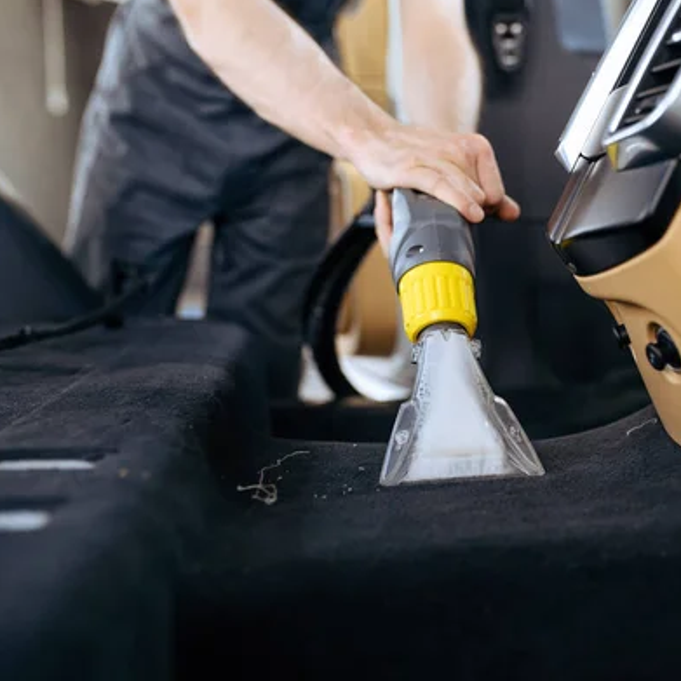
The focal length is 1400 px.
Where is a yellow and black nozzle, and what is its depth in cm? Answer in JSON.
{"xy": [446, 357], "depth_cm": 98.1}
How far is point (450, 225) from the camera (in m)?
1.040
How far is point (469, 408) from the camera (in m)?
0.959
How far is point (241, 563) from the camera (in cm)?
78.4
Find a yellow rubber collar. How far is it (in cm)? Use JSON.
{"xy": [438, 298], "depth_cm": 99.4}
